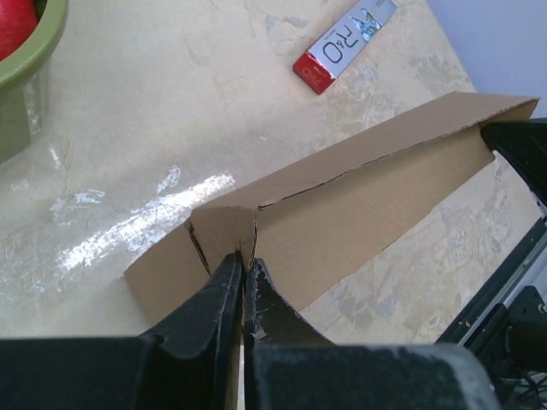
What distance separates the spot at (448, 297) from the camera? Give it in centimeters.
50.7 cm
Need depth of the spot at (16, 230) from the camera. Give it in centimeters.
30.2 cm
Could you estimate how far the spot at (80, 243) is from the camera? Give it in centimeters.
32.2 cm
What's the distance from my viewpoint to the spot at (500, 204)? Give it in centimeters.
60.3 cm
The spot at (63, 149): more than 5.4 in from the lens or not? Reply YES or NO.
YES
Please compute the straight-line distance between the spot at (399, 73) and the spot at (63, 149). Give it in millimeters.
462 mm
